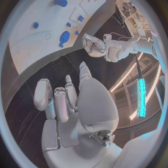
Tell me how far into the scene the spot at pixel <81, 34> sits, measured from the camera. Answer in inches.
In camera coordinates, the spot at pixel <81, 34> has a depth of 12.4 in.
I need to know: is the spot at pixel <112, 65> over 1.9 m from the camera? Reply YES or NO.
NO
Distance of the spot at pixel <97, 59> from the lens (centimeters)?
In camera coordinates, the spot at pixel <97, 59> has a depth of 96.5 cm.
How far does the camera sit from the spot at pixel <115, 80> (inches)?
The z-distance from the camera to the spot at pixel <115, 80> is 44.4 in.
